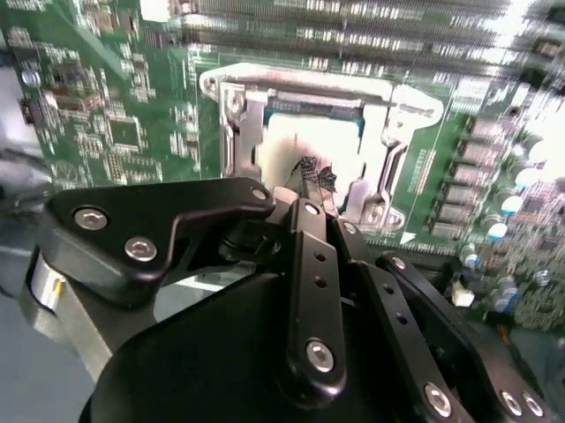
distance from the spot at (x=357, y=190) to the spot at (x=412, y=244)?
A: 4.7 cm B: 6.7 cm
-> A
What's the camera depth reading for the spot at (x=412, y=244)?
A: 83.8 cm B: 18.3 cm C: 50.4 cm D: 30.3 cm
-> B
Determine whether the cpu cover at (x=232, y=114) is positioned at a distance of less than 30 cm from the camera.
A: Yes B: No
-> A
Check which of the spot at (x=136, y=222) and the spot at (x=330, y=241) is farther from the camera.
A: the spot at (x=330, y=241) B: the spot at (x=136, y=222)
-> A
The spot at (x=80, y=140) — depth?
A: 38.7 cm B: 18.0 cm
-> B
